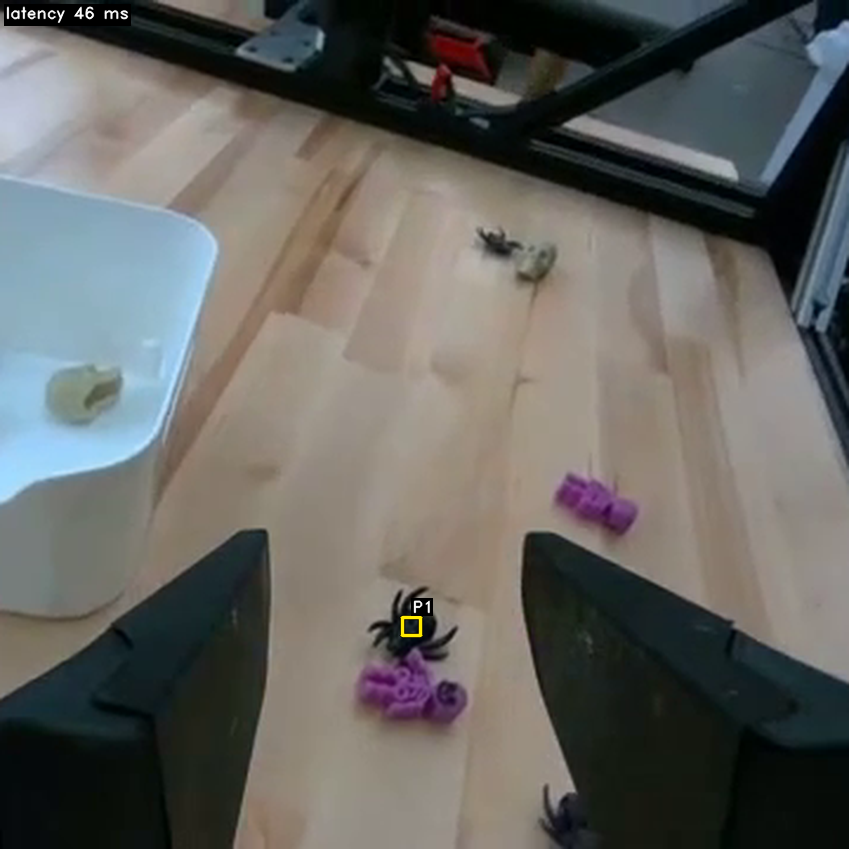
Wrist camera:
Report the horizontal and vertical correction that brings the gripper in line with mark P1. Right 1.8 cm; down 10.1 cm.
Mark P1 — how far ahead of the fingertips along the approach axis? 13.3 cm.
